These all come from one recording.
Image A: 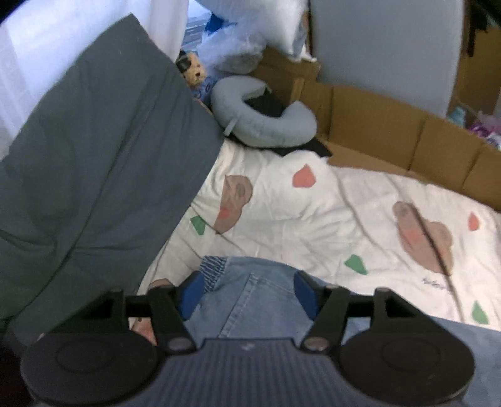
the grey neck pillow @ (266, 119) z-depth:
0.571 m
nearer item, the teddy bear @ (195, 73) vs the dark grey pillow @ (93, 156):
the dark grey pillow
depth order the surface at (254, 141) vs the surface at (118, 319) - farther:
the surface at (254, 141)
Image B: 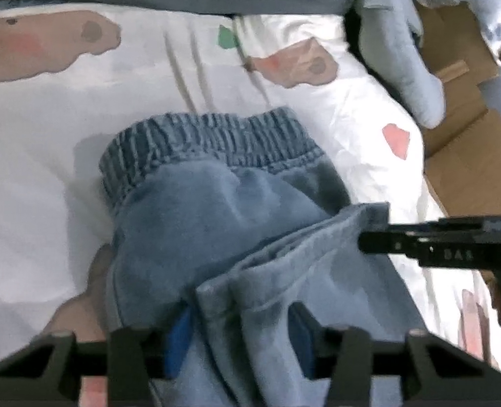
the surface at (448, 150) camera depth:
0.696 m
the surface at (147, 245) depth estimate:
0.165 m
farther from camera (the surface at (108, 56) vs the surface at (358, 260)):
the surface at (108, 56)
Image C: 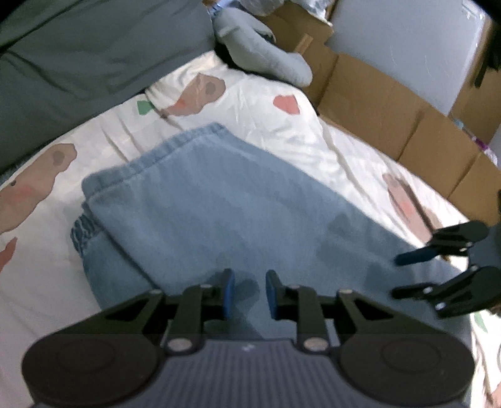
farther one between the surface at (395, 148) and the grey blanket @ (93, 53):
the surface at (395, 148)
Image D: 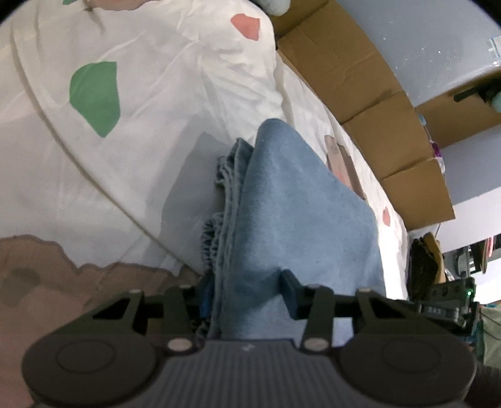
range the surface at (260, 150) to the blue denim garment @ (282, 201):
0.041 m
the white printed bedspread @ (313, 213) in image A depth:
0.530 m
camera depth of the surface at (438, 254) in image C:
0.188 m
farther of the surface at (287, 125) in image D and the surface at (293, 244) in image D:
the surface at (287, 125) in image D
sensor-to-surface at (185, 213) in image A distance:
0.576 m
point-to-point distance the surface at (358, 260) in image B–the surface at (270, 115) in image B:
0.122 m
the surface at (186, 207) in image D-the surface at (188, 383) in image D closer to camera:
the surface at (188, 383) in image D
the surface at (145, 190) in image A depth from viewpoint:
0.482 m
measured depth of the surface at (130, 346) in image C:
0.051 m
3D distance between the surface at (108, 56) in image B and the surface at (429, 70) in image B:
0.677 m
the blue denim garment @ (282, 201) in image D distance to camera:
0.150 m
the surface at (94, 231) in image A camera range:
0.400 m
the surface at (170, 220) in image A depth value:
0.545 m
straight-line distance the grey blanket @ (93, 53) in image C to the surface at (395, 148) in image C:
0.760 m
